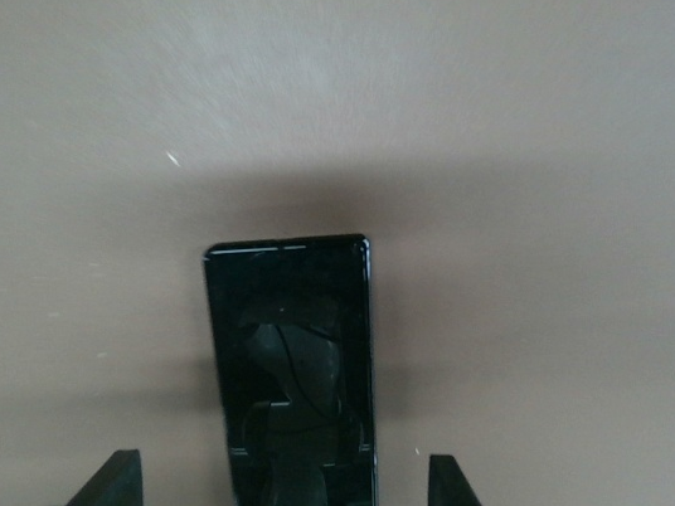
Centering the tool tip on the slim black phone near 289,298 calls for a sideways translation of 3 mm to the left.
In the gripper's forward direction, the gap from the tips to the slim black phone near 289,298 measures 53 mm.
